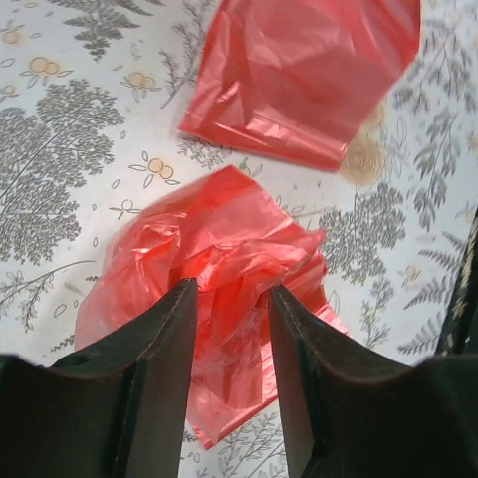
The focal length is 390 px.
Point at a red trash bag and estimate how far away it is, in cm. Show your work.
Location: (296, 72)
Edge pixels: (205, 45), (388, 89)
Size in the image = sqrt((388 - 205)^2 + (89 - 45)^2) = 188 px
Real size ≈ 12.0 cm
Distance from the camera = focal length * real size / size in the image = 390 * 12.0 / 188 = 24.9 cm
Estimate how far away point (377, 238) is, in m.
0.28
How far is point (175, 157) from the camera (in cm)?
25.4
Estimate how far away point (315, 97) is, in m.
0.25
